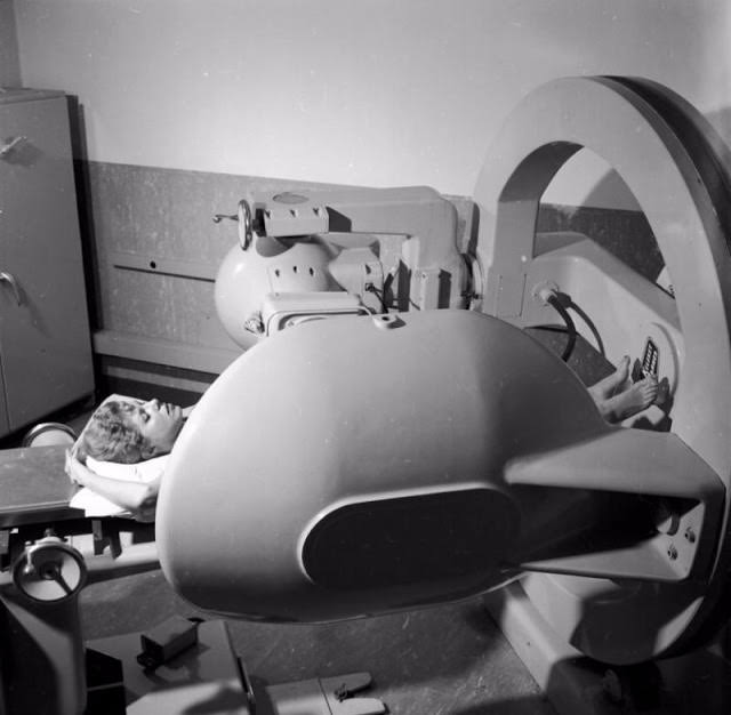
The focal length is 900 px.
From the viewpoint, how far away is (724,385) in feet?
4.72

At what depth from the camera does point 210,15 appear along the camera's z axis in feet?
10.8

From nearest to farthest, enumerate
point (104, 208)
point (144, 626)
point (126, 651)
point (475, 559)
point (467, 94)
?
point (475, 559), point (126, 651), point (144, 626), point (467, 94), point (104, 208)

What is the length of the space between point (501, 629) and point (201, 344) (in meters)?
1.81

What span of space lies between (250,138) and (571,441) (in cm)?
235

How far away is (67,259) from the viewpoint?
3.61m

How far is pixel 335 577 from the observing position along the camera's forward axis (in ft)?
4.34

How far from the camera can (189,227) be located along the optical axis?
3.58 meters

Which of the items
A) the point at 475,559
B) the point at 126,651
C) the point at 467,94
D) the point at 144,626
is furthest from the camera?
the point at 467,94

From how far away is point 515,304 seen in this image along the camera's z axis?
229 centimetres

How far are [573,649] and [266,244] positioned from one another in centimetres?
128

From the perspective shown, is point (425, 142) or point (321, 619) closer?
point (321, 619)

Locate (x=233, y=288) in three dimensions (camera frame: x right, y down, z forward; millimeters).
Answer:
(-349, -183, 2373)

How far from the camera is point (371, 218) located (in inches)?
86.7

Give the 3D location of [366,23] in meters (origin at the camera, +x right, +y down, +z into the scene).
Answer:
(0.00, -1.14, 3.07)

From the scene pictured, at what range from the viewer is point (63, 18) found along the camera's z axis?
11.5 feet

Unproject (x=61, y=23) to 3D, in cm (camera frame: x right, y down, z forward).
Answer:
(-120, -131, 353)

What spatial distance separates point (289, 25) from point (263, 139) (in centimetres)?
42

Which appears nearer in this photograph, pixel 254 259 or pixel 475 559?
pixel 475 559

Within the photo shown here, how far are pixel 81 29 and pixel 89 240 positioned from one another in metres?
0.85

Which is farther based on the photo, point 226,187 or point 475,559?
point 226,187

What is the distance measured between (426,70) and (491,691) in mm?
1976

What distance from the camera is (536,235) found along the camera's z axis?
2.34 meters
